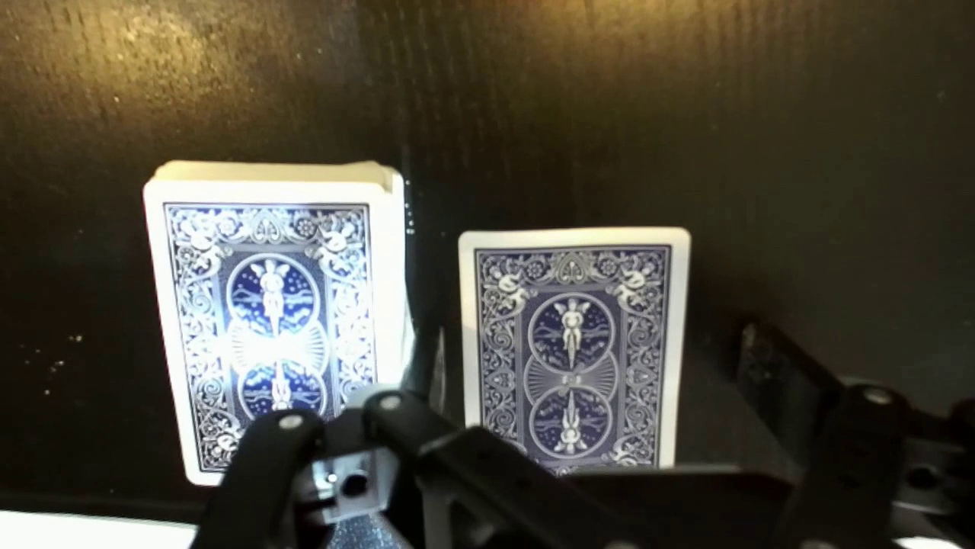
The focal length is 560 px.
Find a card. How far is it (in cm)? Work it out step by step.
Position in the image: (573, 292)
Edges: (464, 354), (681, 348)
Size in pixels = √((681 - 464)² + (354 - 348)²) = 217 px
Real size ≈ 6.4 cm
Depth = focal length × real size / size in pixels = 560 × 6.4 / 217 = 16.5 cm
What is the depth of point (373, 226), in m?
0.147
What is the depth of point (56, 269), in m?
0.162
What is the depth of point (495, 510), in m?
0.080
